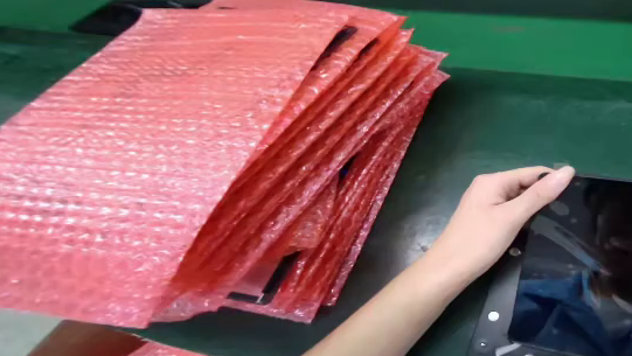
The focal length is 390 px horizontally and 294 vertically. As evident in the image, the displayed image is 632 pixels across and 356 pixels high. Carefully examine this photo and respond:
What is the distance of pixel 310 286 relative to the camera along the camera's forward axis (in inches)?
12.98

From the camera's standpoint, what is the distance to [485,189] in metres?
0.233

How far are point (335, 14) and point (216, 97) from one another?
11.6cm

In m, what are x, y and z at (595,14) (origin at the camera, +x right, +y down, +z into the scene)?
(0.445, -0.389, 0.545)

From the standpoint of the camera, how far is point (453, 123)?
371 mm

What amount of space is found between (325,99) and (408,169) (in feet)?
0.389

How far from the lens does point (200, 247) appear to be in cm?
28.6

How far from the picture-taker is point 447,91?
1.273 feet

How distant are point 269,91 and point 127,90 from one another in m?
0.109

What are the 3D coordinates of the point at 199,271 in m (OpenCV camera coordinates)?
(-0.060, 0.072, 0.293)

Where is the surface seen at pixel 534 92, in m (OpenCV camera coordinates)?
(0.197, -0.113, 0.341)

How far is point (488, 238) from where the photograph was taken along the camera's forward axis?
0.216 meters

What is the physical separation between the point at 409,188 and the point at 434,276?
145mm

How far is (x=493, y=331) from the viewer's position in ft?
0.822

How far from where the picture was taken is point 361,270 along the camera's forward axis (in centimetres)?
34.8

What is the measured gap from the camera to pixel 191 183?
27.3 centimetres

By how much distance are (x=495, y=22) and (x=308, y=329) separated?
18.39 inches
